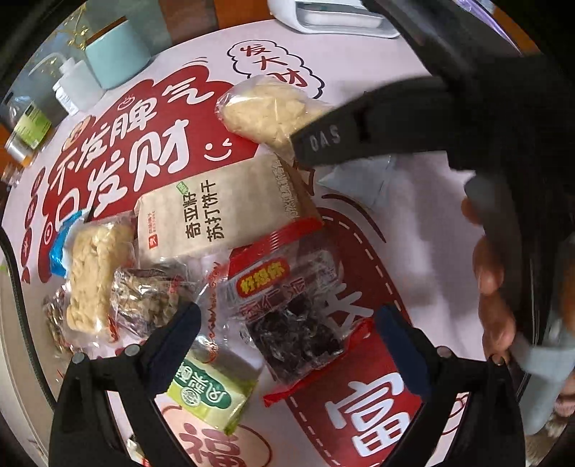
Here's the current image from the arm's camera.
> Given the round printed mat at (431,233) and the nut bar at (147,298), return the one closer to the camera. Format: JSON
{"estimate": "nut bar"}
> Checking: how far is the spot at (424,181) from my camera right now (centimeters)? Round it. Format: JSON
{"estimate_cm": 16}
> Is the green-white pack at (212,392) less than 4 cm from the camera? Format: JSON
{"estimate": false}
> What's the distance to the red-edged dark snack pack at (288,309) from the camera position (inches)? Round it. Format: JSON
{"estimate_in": 5}
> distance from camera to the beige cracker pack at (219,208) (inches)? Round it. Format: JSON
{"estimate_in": 5}
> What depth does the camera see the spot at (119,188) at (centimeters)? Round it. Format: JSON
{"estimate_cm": 16}
